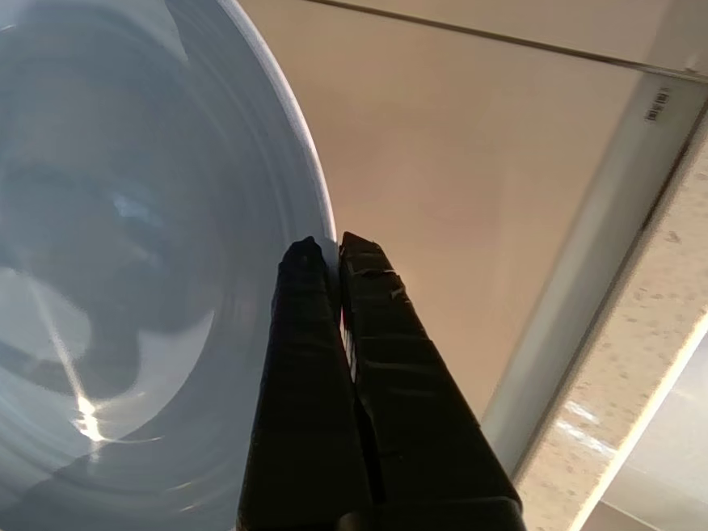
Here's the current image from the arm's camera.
Is the surface at x=287, y=14 more remote from the camera than the surface at x=648, y=280? Format: JSON
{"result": true}
Does the surface at x=613, y=457 or the surface at x=699, y=186 sit farther from the camera? Format: JSON
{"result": "surface at x=613, y=457"}
How far is the surface at x=648, y=280 to the surface at x=600, y=320 in cm? Format: JSON
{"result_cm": 3.0}
